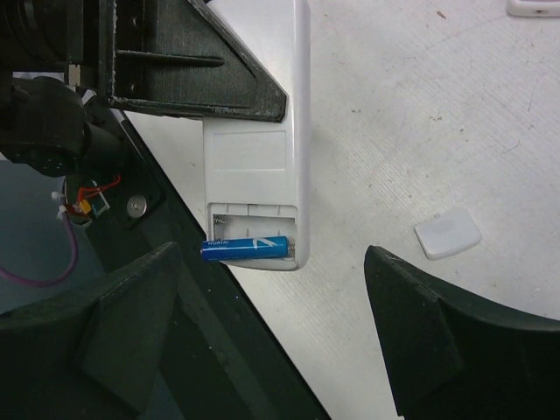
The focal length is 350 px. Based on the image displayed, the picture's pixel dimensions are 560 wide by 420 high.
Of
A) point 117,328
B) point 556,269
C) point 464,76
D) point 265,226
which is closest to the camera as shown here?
point 117,328

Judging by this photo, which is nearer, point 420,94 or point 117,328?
point 117,328

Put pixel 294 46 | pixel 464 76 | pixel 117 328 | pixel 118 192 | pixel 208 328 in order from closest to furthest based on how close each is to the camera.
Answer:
1. pixel 117 328
2. pixel 294 46
3. pixel 464 76
4. pixel 208 328
5. pixel 118 192

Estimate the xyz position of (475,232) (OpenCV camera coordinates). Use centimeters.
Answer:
(17.9, 2.1, 31.0)

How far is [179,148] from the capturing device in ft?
1.412

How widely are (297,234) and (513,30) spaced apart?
0.327 meters

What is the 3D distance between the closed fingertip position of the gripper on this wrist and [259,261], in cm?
2.4

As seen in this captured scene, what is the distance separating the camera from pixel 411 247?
1.068ft

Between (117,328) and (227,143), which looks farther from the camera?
(227,143)

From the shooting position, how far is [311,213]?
1.188 feet

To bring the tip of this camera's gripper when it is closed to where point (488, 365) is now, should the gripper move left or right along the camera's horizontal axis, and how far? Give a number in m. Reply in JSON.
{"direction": "right", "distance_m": 0.041}

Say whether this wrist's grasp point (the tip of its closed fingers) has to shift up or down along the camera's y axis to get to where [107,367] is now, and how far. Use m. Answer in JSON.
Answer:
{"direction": "down", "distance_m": 0.021}

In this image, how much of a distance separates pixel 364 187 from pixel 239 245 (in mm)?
212

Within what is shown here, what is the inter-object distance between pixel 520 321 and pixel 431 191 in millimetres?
282

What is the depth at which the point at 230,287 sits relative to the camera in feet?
1.240

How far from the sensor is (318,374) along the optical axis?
0.333 metres

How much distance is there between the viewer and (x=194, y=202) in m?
0.410

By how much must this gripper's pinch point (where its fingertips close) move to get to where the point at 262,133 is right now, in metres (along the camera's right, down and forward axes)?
(-0.004, -0.054, 0.010)

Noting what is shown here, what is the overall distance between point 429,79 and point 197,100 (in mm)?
277

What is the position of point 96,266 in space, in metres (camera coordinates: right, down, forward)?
(-0.234, 0.074, 0.441)

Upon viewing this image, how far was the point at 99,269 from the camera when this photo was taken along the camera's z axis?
439 millimetres

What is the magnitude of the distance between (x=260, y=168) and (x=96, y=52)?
0.314 feet

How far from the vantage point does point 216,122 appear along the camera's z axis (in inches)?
6.61

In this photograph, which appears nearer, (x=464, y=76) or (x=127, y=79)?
(x=127, y=79)

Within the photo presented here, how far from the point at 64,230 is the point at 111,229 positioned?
3.34 inches

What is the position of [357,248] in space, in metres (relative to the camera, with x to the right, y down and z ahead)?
(0.078, 0.039, 0.342)

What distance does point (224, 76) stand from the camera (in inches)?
6.10
